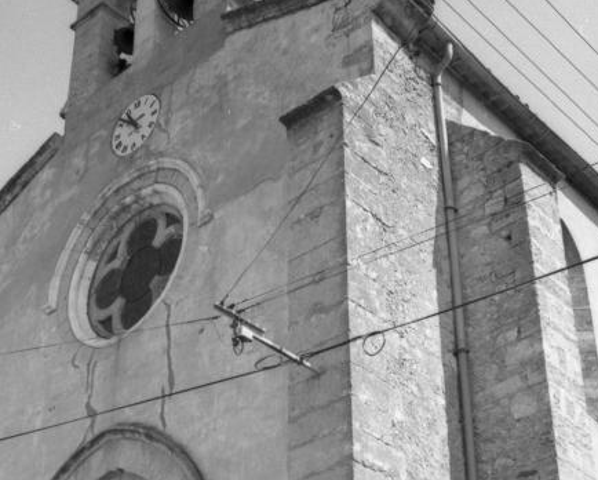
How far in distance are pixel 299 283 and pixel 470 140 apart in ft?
10.1

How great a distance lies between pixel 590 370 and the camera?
12.6m

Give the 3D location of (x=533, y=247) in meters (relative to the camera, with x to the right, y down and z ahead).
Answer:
(2.25, 0.08, 11.27)

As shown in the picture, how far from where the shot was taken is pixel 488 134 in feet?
39.8

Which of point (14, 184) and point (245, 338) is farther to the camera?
point (14, 184)

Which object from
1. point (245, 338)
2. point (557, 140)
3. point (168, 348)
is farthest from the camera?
point (557, 140)

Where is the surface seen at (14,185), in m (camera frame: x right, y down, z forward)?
(-3.76, -0.71, 15.49)

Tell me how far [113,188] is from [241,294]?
344 cm

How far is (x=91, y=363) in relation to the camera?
12194mm

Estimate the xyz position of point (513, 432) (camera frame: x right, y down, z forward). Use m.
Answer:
(1.89, 1.70, 10.23)

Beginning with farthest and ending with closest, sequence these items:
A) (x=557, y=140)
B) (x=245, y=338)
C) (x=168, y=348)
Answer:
(x=557, y=140) > (x=168, y=348) > (x=245, y=338)

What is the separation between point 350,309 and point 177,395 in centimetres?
221

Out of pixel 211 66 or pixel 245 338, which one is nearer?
pixel 245 338

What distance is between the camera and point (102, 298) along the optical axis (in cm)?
1304

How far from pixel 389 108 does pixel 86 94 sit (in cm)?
540

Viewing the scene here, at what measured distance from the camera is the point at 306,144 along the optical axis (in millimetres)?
10834

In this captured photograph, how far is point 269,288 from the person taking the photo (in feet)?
34.7

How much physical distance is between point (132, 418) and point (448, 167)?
403cm

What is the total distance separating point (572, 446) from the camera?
10283 mm

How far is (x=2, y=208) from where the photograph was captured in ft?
50.8

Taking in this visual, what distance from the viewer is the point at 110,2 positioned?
16.3 m

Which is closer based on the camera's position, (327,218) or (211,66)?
(327,218)

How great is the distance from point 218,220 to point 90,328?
2.19 m
